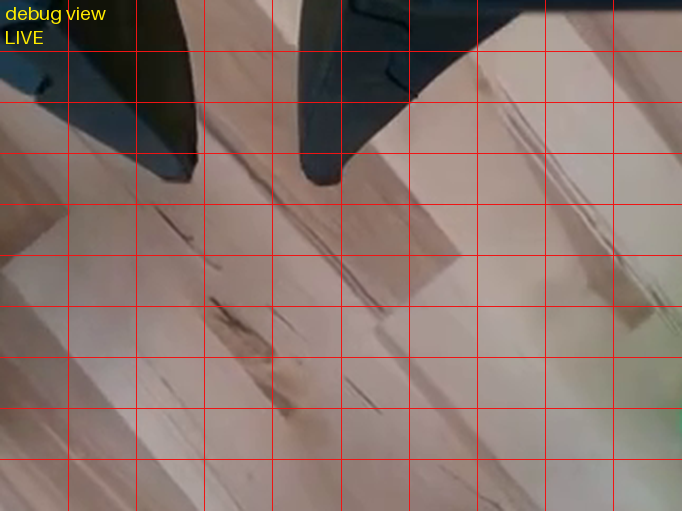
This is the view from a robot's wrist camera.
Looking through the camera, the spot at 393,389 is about 10 inches away.
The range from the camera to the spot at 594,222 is 10 inches.
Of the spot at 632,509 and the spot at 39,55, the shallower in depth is the spot at 39,55.
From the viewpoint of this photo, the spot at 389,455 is 10 inches away.
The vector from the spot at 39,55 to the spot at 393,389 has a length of 8 inches.
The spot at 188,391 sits 10 inches from the camera.
